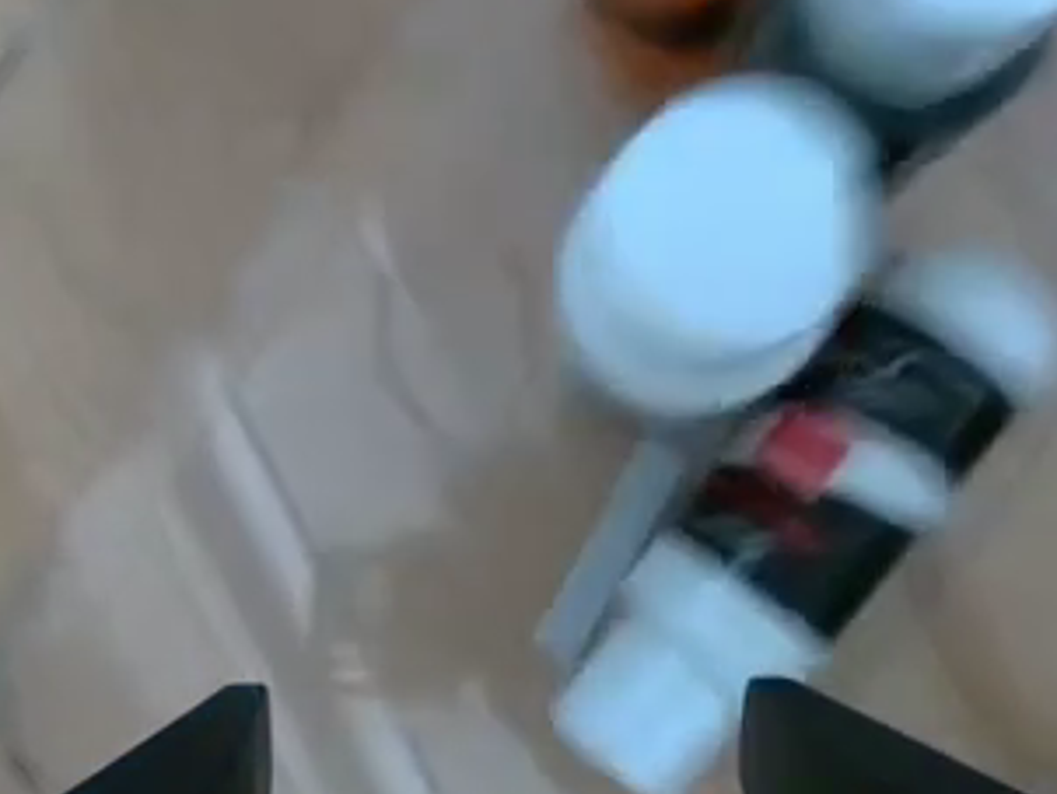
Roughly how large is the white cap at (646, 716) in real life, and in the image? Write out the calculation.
Actual span ≈ 2.4 cm
Edge pixels: (585, 669), (707, 763)
Span in the image = √((707 − 585)² + (763 − 669)²) = 154 px
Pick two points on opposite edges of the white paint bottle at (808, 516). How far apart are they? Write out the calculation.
Actual span ≈ 3.1 cm
Edge pixels: (725, 447), (884, 580)
Span in the image = √((884 − 725)² + (580 − 447)²) = 207 px
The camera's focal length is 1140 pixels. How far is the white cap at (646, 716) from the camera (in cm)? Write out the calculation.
Depth = focal length × actual span / span in the image = 1140 × 2.4 / 154 = 17.8 cm
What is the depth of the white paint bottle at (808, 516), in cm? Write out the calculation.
Depth = focal length × actual span / span in the image = 1140 × 3.1 / 207 = 17.1 cm
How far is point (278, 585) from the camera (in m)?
0.219
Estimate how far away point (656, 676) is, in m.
0.177
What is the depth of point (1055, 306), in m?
0.198
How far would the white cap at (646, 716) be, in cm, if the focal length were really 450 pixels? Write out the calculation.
Depth = focal length × actual span / span in the image = 450 × 2.4 / 154 = 7.0 cm
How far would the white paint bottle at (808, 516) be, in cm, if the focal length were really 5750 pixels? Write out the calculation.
Depth = focal length × actual span / span in the image = 5750 × 3.1 / 207 = 86.1 cm
